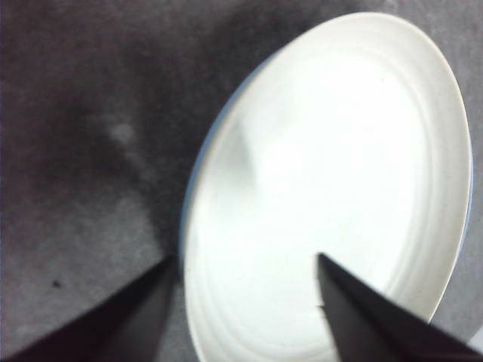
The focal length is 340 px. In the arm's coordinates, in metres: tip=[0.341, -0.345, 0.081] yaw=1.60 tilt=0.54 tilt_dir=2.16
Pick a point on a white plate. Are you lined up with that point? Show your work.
White plate: at (337, 154)
Going straight down, the gripper lands at: (217, 243)
Gap right in the picture ~ 0.072 m
Gap up in the picture ~ 0.038 m
Picture right, in the arm's axes = (cos(yaw), sin(yaw)) = (cos(1.60), sin(1.60)) = (-0.029, 1.000)
Picture up, in the arm's axes = (-sin(yaw), cos(yaw)) = (-1.000, -0.029)
Move = gap right * picture right + gap up * picture up = 0.072 * (-0.029, 1.000) + 0.038 * (-1.000, -0.029) = (-0.040, 0.071) m
Goal = tip + move = (0.341, -0.345) + (-0.040, 0.071) = (0.301, -0.274) m
Length of the move = sqrt((-0.040)**2 + 0.071**2) = 0.081 m
Lined up (within 0.02 m)? 0.081 >= 0.02, so no
